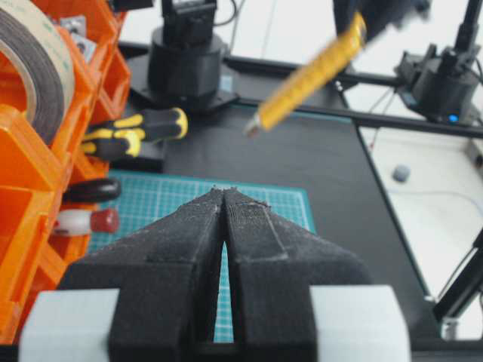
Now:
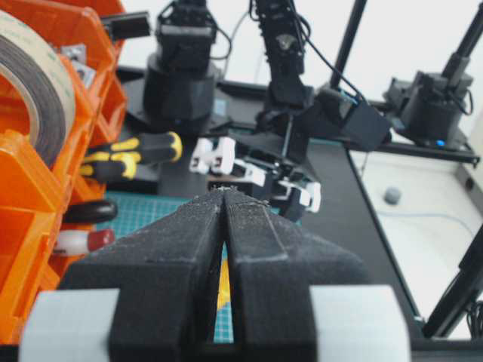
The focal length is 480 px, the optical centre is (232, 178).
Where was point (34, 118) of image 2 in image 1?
[30, 92]
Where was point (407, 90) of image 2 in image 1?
[419, 64]
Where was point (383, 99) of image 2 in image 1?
[394, 74]
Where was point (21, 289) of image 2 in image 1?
[18, 272]
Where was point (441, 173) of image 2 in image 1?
[453, 150]
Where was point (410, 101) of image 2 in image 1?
[422, 75]
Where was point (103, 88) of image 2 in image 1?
[105, 62]
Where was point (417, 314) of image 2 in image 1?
[428, 294]
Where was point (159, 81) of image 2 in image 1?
[164, 57]
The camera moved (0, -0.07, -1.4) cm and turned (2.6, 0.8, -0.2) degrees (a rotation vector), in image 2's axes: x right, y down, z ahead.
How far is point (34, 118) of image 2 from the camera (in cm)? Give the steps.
In image 1: (30, 92)
Lens distortion: small
Corrected for the turn = (30, 92) rotated by (-2.6, -0.8, 0.2) degrees = (24, 113)
Parallax in x = 24 − 34 = -10 px
Pixels from centre = 24 − 232 = -208 px
Depth = (focal length × move right − pixels from centre × move ahead) / parallax = (480 × 0 − (-208) × (-1.4)) / (-10) = (0 − 291.2) / (-10) = -291.2 / (-10) = 29.1 cm
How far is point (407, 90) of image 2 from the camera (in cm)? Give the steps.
In image 1: (419, 64)
Lens distortion: small
Corrected for the turn = (419, 64) rotated by (-2.6, -0.8, 0.2) degrees = (410, 88)
Parallax in x = 410 − 407 = 3 px, too small to triangulate
Estimated depth ≈ 98.7 cm
